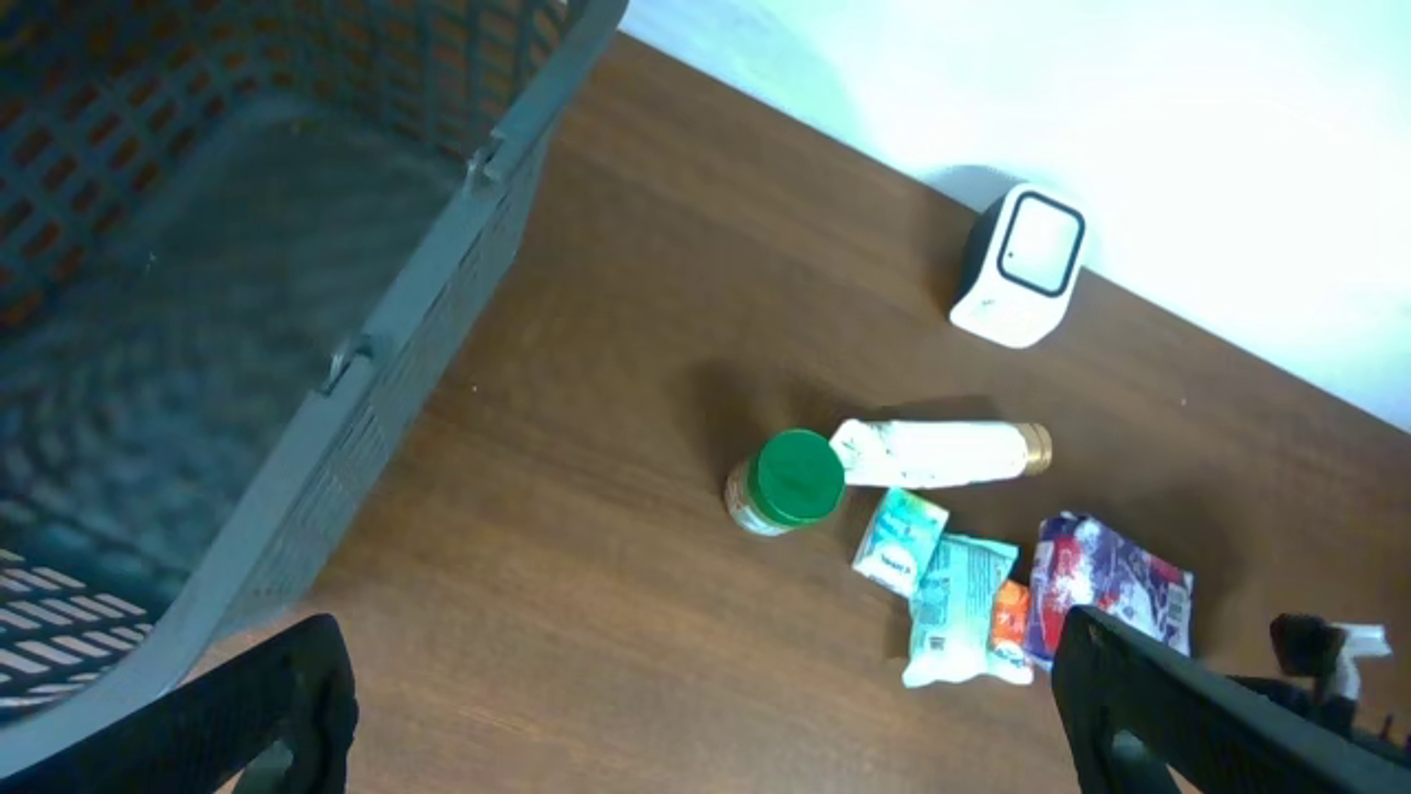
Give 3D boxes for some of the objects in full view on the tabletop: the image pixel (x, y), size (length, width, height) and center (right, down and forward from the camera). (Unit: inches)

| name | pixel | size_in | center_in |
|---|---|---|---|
| jar with green lid | [794, 481] | [2.7, 2.5, 3.4] | [2.0, 2.8, 21.3] |
| teal snack packet | [953, 601] | [5.2, 2.8, 1.4] | [7.8, 6.7, 22.7] |
| teal snack packet | [905, 530] | [3.0, 2.1, 1.4] | [6.1, 4.6, 22.9] |

